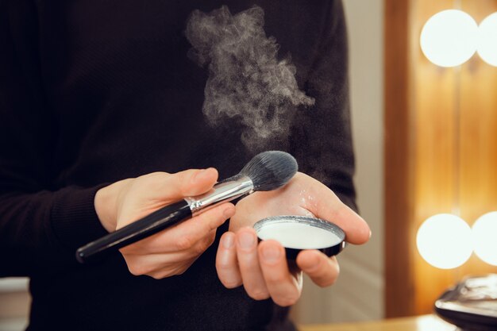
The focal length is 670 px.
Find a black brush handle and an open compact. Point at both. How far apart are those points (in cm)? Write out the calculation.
Black brush handle: at (135, 231), depth ≈ 50.8 cm
Open compact: at (302, 234), depth ≈ 54.7 cm
Difference in the image plane ≈ 12.9 cm
Depth difference = 54.7 - 50.8 = 3.9 cm
Total distance = sqrt(difference in the image plane^2 + depth difference^2) = sqrt(12.9^2 + 3.9^2) = 13.5 cm
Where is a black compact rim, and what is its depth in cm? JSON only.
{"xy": [309, 222], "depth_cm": 55.9}
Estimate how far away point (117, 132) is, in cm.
62.7
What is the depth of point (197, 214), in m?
0.53
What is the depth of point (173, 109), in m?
0.62
